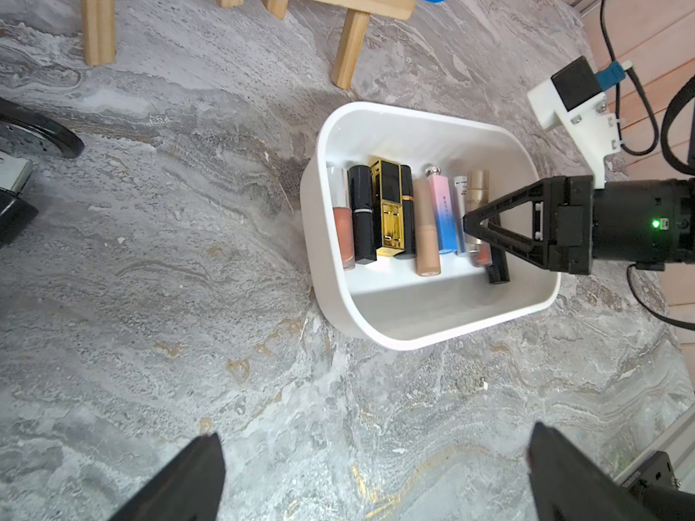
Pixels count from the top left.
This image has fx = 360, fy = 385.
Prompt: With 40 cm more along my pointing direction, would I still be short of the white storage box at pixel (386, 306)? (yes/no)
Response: no

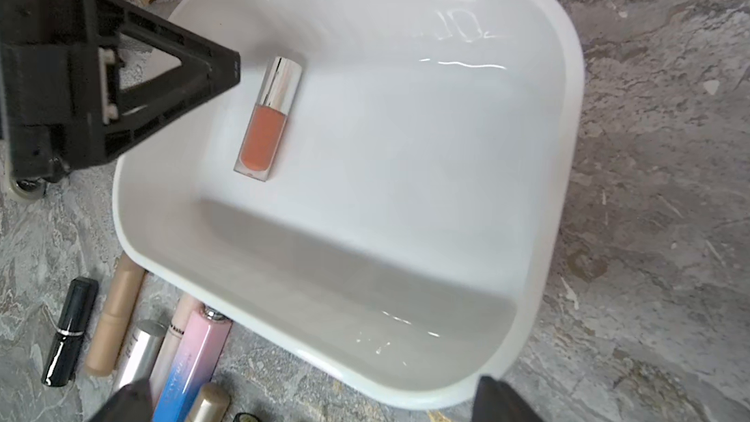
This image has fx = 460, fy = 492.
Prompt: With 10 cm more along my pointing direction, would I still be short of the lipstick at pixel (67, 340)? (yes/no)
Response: yes

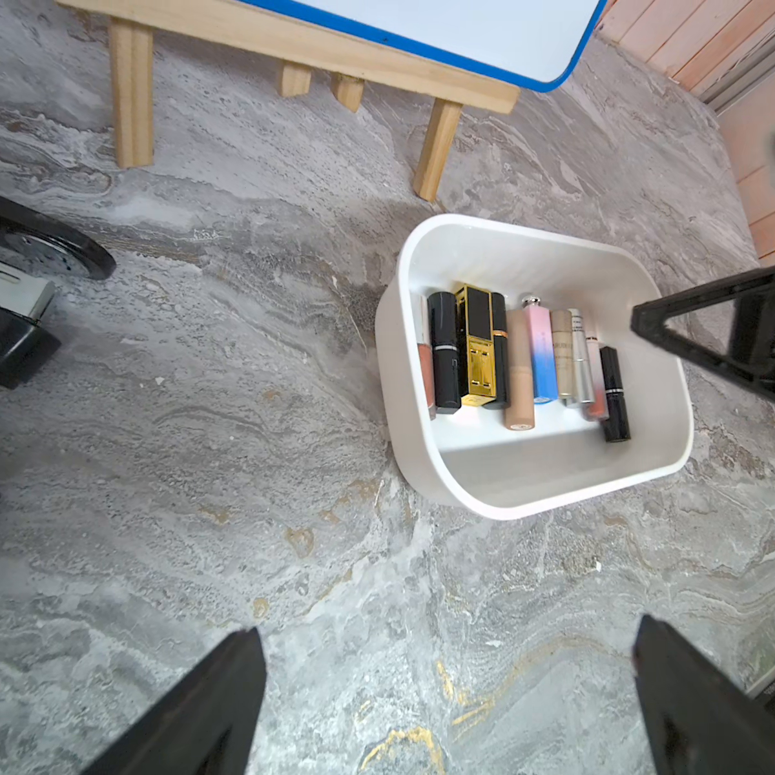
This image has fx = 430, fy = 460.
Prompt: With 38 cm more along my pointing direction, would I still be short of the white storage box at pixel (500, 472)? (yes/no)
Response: no

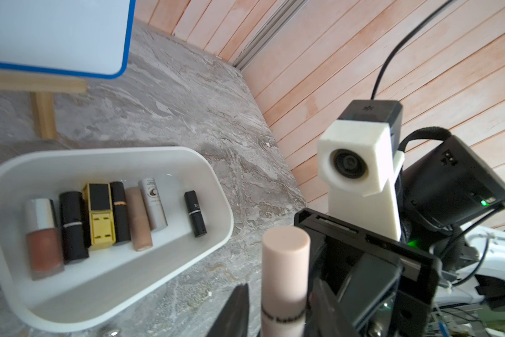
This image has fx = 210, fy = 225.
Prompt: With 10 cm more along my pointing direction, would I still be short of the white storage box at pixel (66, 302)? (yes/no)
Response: no

